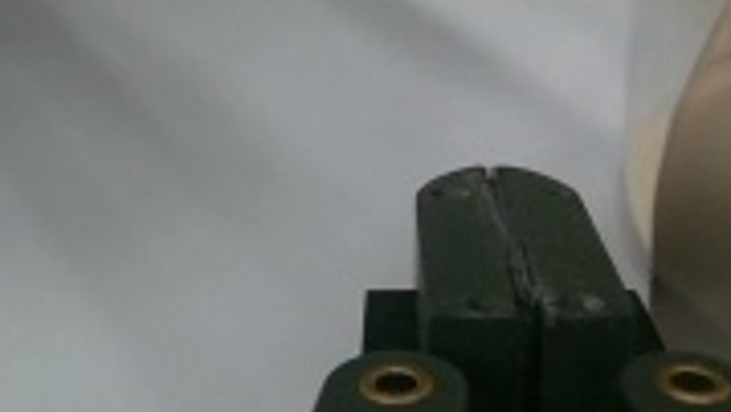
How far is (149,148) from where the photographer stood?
0.207 meters

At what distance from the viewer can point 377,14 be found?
8.44 inches

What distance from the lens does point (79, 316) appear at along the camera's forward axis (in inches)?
7.26

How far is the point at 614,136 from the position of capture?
0.176 m

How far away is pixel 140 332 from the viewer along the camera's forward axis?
17.8 centimetres

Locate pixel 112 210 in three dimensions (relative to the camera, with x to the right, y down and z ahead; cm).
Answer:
(-5.5, 0.1, 19.9)

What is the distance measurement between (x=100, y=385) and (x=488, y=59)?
0.346 ft

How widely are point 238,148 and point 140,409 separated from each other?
6.2cm

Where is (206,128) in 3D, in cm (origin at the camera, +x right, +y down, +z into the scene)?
(-3.6, -1.8, 20.6)

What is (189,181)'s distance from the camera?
198 millimetres

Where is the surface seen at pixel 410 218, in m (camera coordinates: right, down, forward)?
(0.009, 0.002, 0.177)

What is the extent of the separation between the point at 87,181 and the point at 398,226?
0.076 meters

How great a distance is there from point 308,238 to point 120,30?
3.61 inches

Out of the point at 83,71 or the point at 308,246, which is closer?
the point at 308,246

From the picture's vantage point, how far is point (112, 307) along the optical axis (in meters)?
0.183

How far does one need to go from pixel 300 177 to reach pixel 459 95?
0.127ft

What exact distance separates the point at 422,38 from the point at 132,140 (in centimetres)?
7.1

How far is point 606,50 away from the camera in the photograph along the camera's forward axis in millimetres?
189

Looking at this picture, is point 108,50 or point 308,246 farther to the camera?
point 108,50

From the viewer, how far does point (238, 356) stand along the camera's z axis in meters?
0.169

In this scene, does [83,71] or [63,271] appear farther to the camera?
[83,71]
